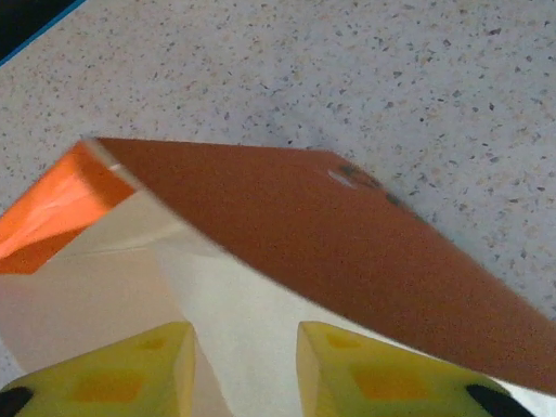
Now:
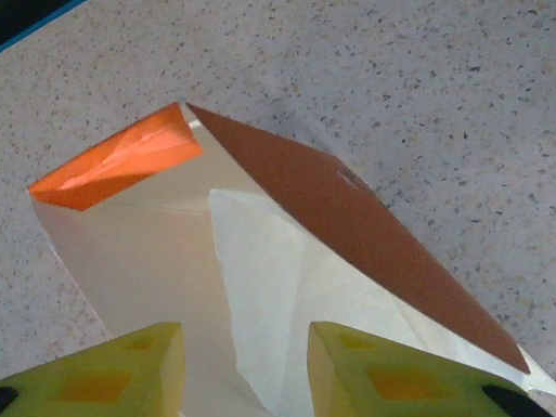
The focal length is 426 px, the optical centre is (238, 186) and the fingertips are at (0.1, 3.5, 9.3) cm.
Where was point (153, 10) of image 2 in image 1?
[140, 12]
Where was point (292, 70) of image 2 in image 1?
[291, 58]
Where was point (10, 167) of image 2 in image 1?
[6, 191]
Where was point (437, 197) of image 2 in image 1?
[466, 178]
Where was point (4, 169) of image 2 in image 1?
[1, 193]
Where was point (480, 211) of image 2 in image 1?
[519, 189]
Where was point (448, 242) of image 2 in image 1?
[484, 227]
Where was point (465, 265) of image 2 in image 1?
[508, 252]
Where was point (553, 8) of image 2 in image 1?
out of view
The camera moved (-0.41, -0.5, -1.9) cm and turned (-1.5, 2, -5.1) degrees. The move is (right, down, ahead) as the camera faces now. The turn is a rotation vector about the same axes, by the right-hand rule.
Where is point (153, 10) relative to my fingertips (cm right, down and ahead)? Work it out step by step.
In image 1: (140, 12)
Lens distortion: small
Corrected for the turn = (140, 12) rotated by (1.5, -2, 5.1) degrees = (140, -12)
Shift in y = -12 - 10 = -22 px
Pixels from centre = -12 - 186 = -198 px
Depth = (focal length * move down - pixels from centre * move ahead) / shift = (426 * (-0.5) - (-198) * (-1.9)) / (-22) = (-213 - 376.2) / (-22) = -589.2 / (-22) = 26.8 cm
Right of the camera = (x - centre x) * depth / focal length = (153 - 238) * 26.8 / 426 = -5.3 cm
Down from the camera = (y - centre y) * depth / focal length = (10 - 186) * 26.8 / 426 = -11.1 cm
From the fingertips = (right, down, depth) - fingertips = (-5.3, -11.1, 26.8) - (0.1, 3.5, 9.3) = (-5.4, -14.6, 17.5) cm
Between the fingers? no
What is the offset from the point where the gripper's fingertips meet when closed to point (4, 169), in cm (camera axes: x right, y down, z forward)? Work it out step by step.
In image 1: (1, 193)
Lens distortion: small
Corrected for the turn = (1, 193) rotated by (1.5, -2, 5.1) degrees = (-18, 160)
Shift in x = -18 - 4 = -22 px
Pixels from centre = -18 - 238 = -256 px
Depth = (focal length * move right - pixels from centre * move ahead) / shift = (426 * (-0.41) - (-256) * (-1.9)) / (-22) = (-174.66 - 486.4) / (-22) = -661.06 / (-22) = 30.0 cm
Right of the camera ~ -16.7 cm
Down from the camera ~ -1.2 cm
From the fingertips = (right, down, depth) - fingertips = (-16.7, -1.2, 30.0) - (0.1, 3.5, 9.3) = (-16.8, -4.7, 20.7) cm
Between the fingers? no
